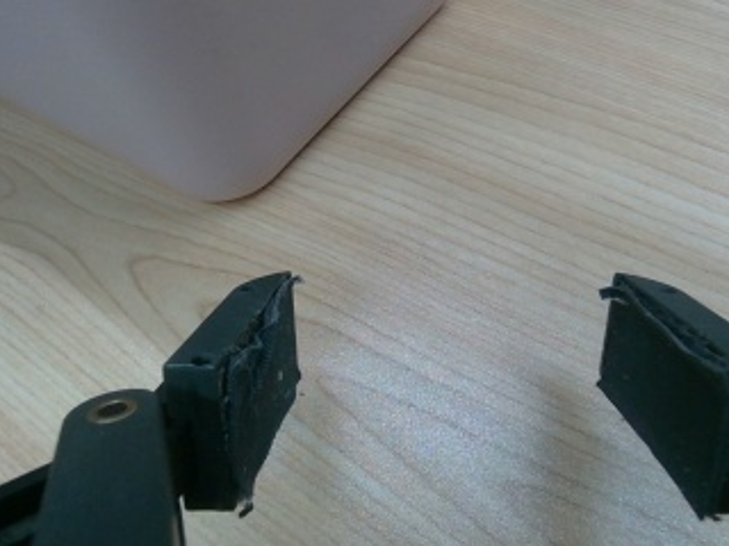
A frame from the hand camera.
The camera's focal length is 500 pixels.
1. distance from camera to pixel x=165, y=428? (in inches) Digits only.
2.5
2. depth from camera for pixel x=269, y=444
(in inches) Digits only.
3.2
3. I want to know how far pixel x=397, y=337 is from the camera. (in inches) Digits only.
5.0
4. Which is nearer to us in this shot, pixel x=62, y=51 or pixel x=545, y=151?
pixel x=62, y=51
